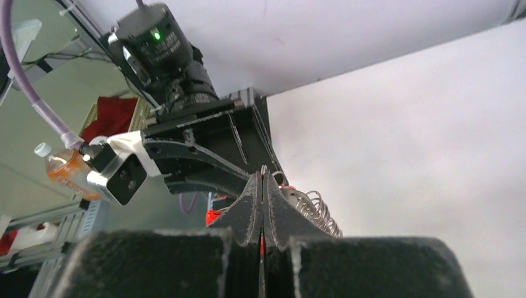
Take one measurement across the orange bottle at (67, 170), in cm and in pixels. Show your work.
Real size: about 17.1 cm
Edge pixels: (51, 146), (88, 200)
Apparent size = sqrt((88 - 51)^2 + (200 - 146)^2) = 65 px
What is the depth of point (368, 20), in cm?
68.5
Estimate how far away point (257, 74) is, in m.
0.787
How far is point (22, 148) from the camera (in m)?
1.201
